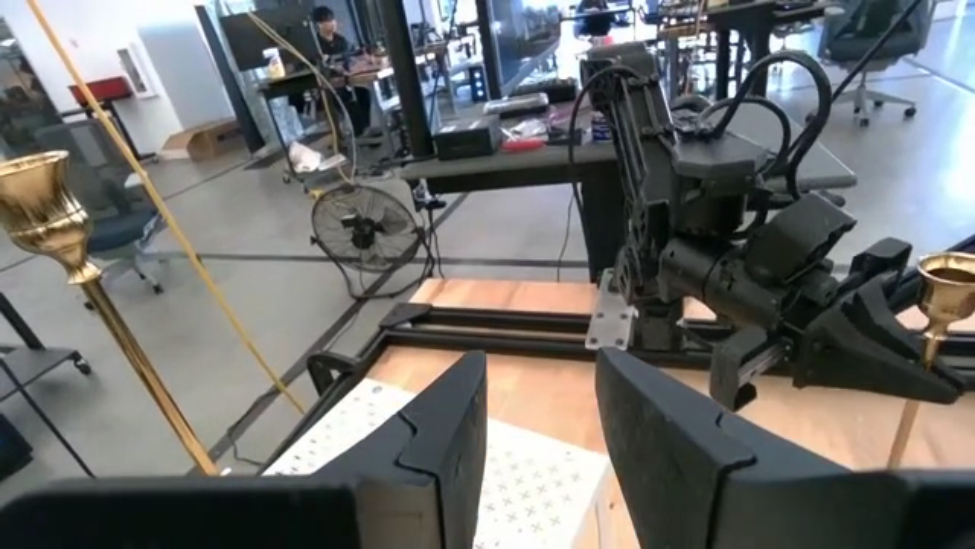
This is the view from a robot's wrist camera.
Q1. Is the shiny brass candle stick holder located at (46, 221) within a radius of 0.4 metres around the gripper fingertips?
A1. yes

